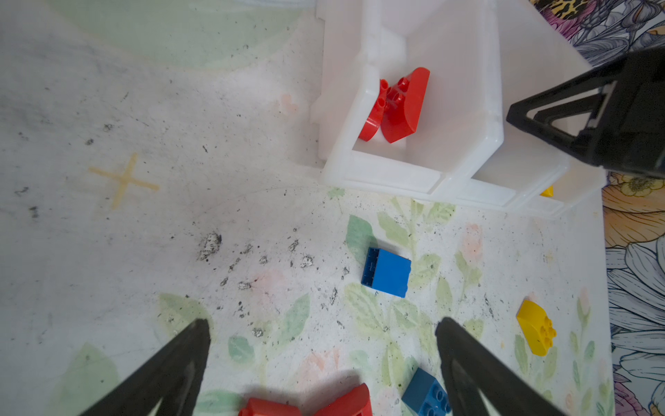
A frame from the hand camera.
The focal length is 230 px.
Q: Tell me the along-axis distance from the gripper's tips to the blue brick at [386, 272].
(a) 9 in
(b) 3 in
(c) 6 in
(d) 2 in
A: b
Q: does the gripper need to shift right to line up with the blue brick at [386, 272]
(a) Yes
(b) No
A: a
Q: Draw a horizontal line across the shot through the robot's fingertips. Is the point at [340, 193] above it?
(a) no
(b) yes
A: b
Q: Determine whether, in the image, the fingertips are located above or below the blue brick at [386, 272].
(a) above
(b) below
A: b
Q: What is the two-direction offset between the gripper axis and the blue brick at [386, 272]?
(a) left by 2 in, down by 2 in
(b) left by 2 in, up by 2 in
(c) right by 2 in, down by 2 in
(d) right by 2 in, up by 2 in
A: c
